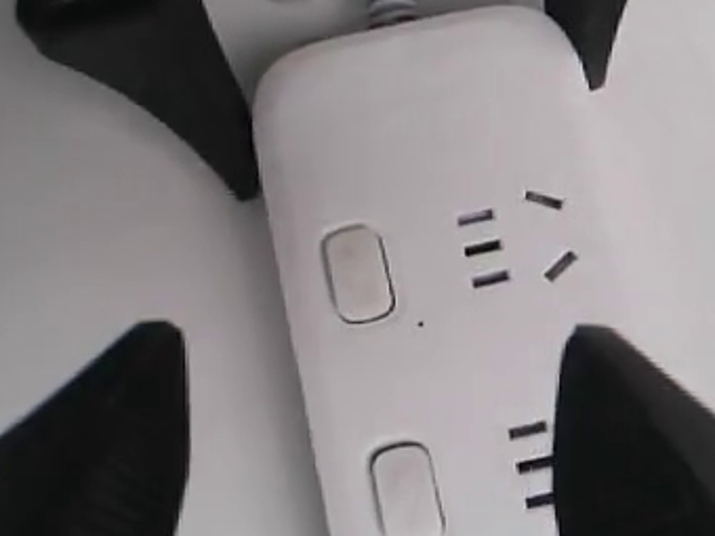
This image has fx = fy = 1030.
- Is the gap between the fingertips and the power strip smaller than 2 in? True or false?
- false
